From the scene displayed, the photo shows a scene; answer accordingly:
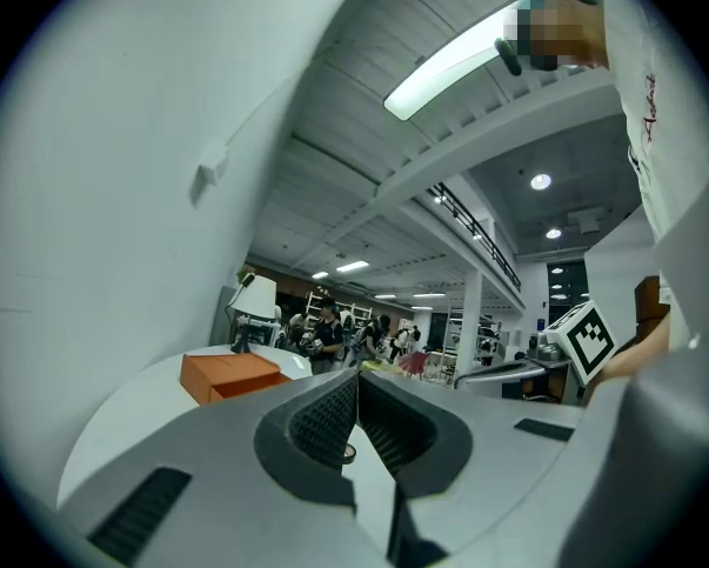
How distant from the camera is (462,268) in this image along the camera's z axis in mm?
3181

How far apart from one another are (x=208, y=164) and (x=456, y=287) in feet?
16.478

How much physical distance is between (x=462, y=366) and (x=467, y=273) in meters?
1.795

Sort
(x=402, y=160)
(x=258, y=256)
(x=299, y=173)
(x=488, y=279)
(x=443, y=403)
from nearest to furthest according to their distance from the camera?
(x=443, y=403)
(x=402, y=160)
(x=299, y=173)
(x=488, y=279)
(x=258, y=256)

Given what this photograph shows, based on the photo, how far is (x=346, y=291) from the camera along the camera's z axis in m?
4.863

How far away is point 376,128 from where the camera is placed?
1253 millimetres

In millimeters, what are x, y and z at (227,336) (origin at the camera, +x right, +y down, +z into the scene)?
(-964, 402, 1155)

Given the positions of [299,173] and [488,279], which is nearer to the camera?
[299,173]

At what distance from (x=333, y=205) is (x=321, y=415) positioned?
110.19 inches

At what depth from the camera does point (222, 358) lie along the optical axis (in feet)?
1.378

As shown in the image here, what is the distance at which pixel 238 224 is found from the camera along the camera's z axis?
1033 millimetres

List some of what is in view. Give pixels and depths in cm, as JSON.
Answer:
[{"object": "box", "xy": [229, 374], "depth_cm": 35.2}]

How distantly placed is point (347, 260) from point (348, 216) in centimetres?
155.2

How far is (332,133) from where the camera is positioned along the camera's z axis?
1.373 meters

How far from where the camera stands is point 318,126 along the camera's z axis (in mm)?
1312

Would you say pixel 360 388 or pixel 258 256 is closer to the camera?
pixel 360 388

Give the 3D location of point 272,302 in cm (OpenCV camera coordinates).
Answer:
(-38.3, 8.8, 78.2)

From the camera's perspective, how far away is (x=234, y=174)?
1.959 feet
